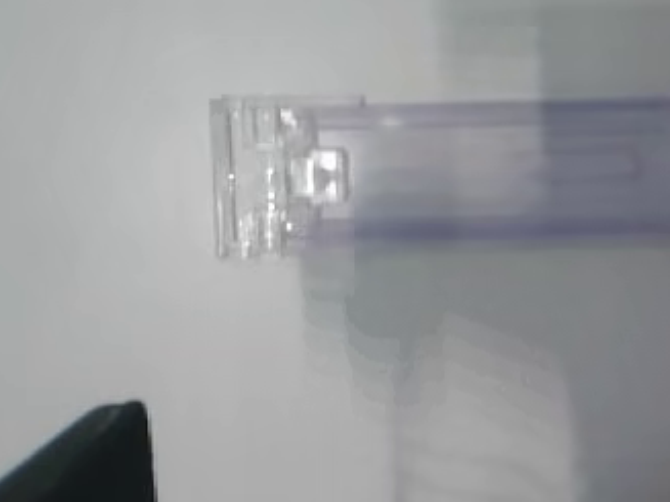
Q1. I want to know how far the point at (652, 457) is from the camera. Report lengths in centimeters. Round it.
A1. Estimated at 26 cm.

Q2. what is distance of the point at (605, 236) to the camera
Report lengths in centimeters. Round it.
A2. 25 cm, roughly.

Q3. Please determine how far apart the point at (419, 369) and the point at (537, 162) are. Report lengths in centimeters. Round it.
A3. About 6 cm.

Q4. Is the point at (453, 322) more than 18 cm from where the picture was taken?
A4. Yes

